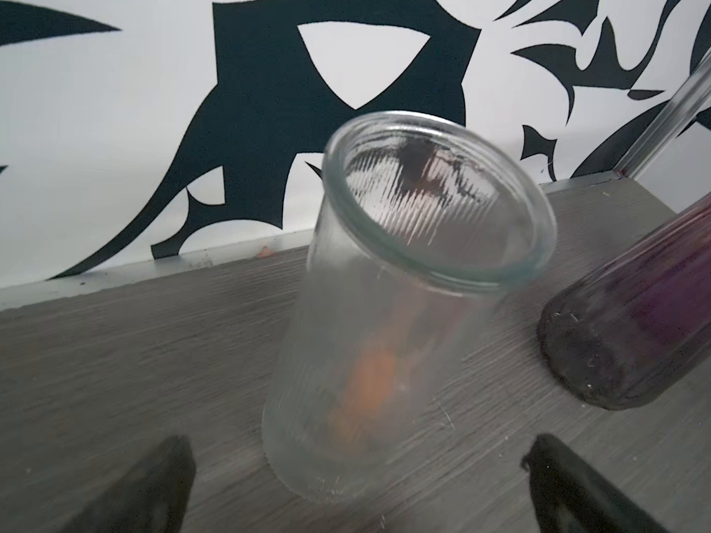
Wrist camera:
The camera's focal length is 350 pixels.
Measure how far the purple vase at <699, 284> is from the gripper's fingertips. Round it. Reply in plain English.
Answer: Straight-line range from the fingertips to the purple vase at <699, 284>: 0.26 meters.
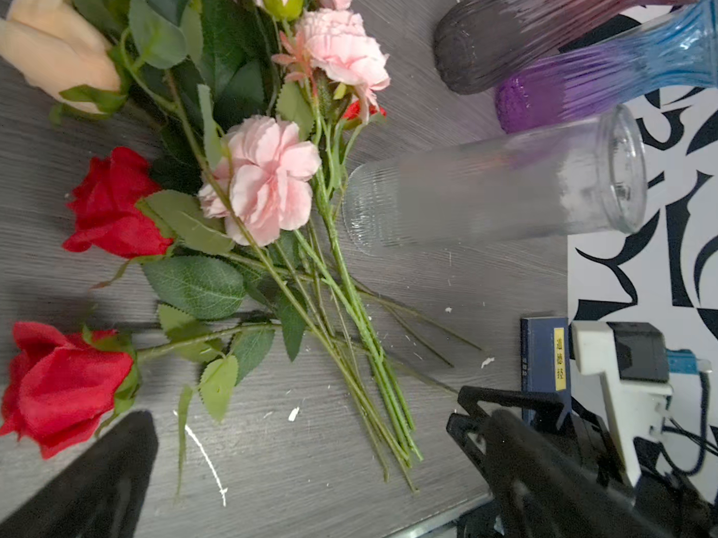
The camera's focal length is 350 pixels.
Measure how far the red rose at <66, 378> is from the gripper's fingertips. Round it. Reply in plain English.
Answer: Straight-line range from the fingertips to the red rose at <66, 378>: 0.14 meters.
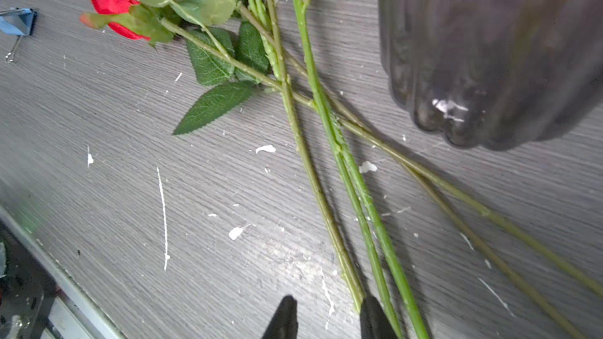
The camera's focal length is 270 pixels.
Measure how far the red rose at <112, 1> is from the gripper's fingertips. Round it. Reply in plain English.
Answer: Straight-line range from the fingertips to the red rose at <112, 1>: 0.26 meters.
